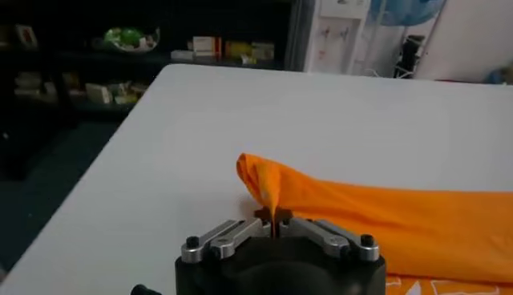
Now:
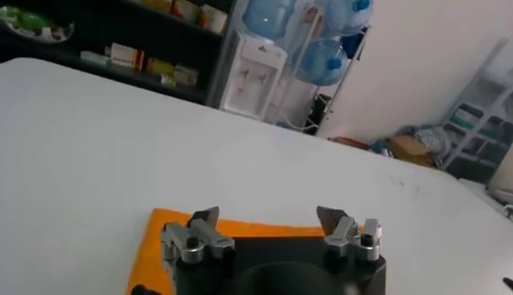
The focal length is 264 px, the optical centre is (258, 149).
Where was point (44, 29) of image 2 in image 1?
[141, 40]
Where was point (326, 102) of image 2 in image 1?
[419, 42]
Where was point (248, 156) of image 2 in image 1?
[393, 115]
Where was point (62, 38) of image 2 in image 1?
[154, 44]
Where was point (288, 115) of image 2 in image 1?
[375, 68]
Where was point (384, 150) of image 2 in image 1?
[502, 84]
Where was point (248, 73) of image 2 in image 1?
[329, 31]
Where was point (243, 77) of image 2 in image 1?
[324, 37]
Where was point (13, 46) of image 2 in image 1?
[123, 62]
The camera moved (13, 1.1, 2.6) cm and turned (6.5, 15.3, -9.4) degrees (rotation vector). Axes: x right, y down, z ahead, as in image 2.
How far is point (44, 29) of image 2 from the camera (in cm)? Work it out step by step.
Match in image 1: (141, 40)
Lens distortion: small
Without the rotation = (141, 40) rotated by (-6.5, -15.3, 9.4) degrees = (73, 34)
Shift in x = 73 - 44 = 29 px
Pixels from centre = 73 - 258 = -185 px
Depth = (focal length · move right - pixels from centre · move ahead) / shift = (264 · 13 - (-185) · 2.6) / 29 = (3432 - (-481)) / 29 = 3913 / 29 = 134.9 cm
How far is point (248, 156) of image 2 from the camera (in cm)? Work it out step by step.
Match in image 1: (393, 115)
Lens distortion: small
Without the rotation = (393, 115) rotated by (-6.5, -15.3, 9.4) degrees = (314, 162)
Shift in x = 314 - 248 = 66 px
Pixels from centre = 314 - 258 = 56 px
Depth = (focal length · move right - pixels from centre · move ahead) / shift = (264 · 13 - 56 · 2.6) / 66 = (3432 - 145.6) / 66 = 3286.4 / 66 = 49.8 cm
